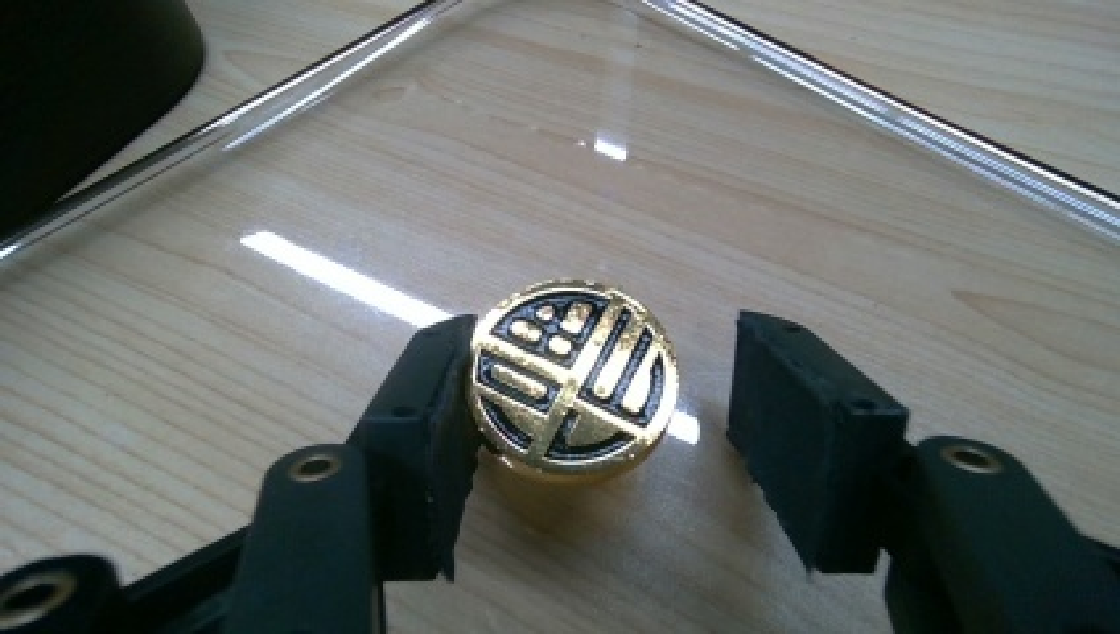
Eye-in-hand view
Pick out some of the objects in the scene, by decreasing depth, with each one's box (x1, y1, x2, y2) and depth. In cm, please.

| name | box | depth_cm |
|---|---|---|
| black plastic object | [0, 0, 203, 238] | 14.5 |
| clear plastic tray | [0, 0, 1120, 631] | 13.2 |
| gold round knob | [468, 280, 679, 481] | 9.6 |
| black plastic object | [729, 312, 909, 573] | 8.2 |
| black plastic object | [222, 446, 383, 634] | 5.9 |

